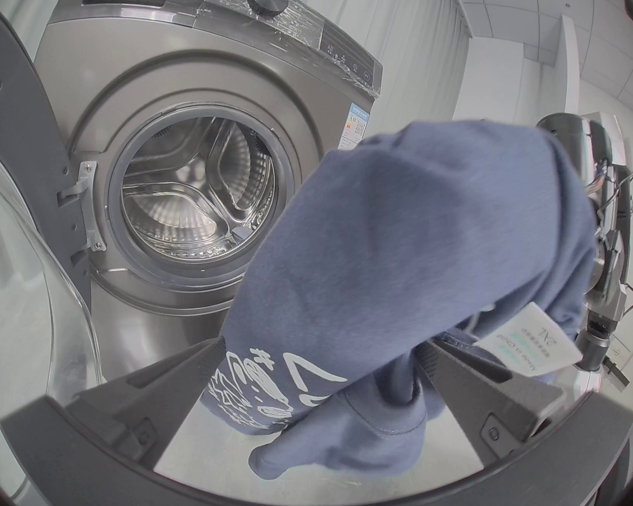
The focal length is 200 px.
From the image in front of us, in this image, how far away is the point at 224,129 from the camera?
453mm

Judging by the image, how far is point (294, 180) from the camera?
36.4 cm

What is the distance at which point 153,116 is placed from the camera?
0.17 m

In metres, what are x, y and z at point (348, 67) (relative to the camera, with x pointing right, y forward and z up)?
(0.060, 0.269, 0.336)

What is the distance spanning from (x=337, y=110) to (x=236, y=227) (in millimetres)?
477

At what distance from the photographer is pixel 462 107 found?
1.65 metres

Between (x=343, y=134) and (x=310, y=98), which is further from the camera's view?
(x=343, y=134)

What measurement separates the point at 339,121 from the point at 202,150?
37.1cm

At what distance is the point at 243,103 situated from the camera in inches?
9.17

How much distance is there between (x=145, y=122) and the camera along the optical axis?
0.542 feet

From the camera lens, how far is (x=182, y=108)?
184 mm

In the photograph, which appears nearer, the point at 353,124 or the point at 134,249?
the point at 134,249

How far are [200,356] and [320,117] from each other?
0.38 meters

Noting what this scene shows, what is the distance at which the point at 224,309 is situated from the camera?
41.1 cm

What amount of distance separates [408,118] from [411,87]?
0.808 ft

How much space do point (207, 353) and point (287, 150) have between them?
1.089 feet

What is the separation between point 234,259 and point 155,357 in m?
0.31

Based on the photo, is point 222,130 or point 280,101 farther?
point 222,130

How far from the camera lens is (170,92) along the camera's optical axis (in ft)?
0.55

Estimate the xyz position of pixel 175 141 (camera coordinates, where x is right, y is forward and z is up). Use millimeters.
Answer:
(-360, 392, 280)

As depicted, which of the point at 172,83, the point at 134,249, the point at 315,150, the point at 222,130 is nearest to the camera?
the point at 172,83

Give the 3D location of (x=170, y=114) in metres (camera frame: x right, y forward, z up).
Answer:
(-0.186, 0.179, 0.173)

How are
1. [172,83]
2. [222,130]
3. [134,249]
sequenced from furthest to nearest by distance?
1. [222,130]
2. [134,249]
3. [172,83]
